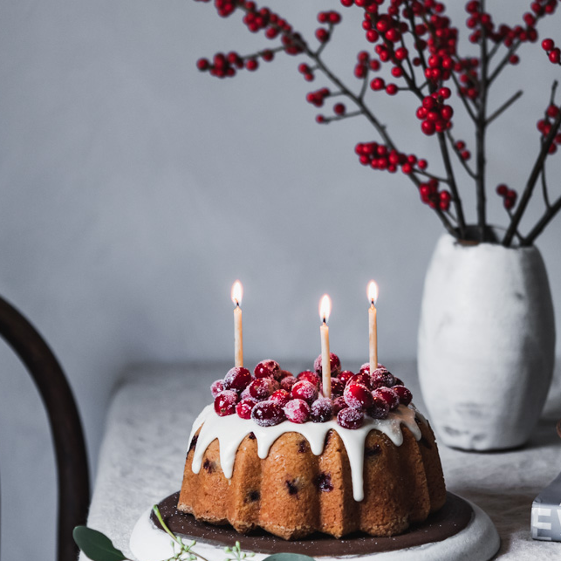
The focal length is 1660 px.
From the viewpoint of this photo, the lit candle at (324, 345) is one hundred forty-two centimetres away.
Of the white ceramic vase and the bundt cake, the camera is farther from the white ceramic vase.
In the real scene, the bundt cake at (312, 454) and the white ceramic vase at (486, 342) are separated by forty-two centimetres, point to point.
